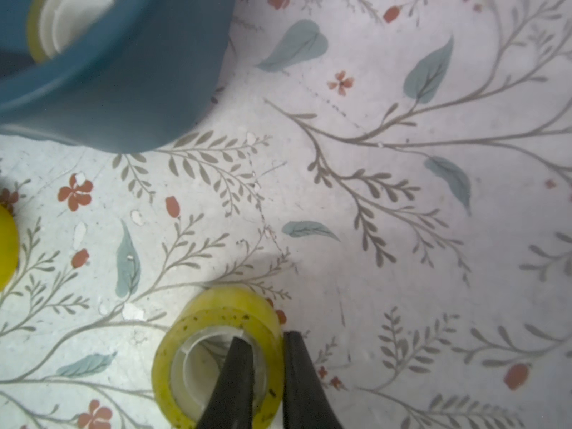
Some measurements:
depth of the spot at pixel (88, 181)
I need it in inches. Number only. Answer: 4.2
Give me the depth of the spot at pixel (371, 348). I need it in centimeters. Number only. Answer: 10.5
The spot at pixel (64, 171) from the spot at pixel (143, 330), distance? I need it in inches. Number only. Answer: 3.2
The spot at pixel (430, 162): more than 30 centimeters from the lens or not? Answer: No
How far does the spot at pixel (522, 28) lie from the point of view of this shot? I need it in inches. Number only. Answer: 4.5
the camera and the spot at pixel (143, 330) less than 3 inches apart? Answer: No
